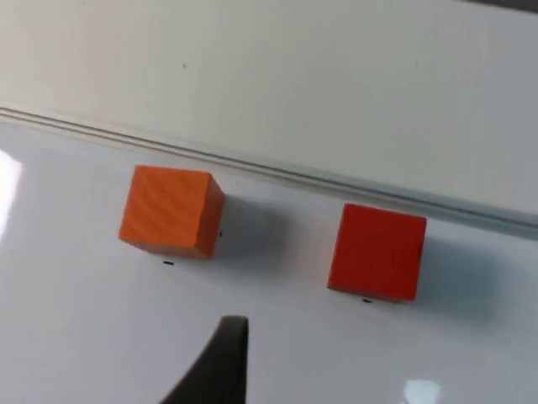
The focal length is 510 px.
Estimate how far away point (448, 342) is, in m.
0.325
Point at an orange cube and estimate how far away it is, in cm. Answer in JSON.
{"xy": [174, 205], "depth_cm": 31.0}
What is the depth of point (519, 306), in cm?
32.6
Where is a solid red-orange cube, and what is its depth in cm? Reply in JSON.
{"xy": [378, 250], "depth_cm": 29.1}
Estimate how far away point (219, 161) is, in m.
0.369
